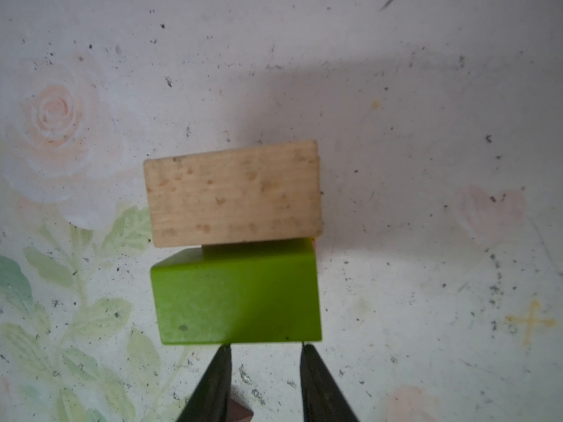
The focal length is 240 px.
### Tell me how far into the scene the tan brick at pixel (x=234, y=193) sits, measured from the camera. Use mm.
78 millimeters

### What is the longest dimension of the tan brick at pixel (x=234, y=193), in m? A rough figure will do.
0.06 meters

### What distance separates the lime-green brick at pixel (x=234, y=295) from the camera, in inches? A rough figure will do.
3 inches

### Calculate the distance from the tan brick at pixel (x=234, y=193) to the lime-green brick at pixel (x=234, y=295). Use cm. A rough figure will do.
3 centimeters

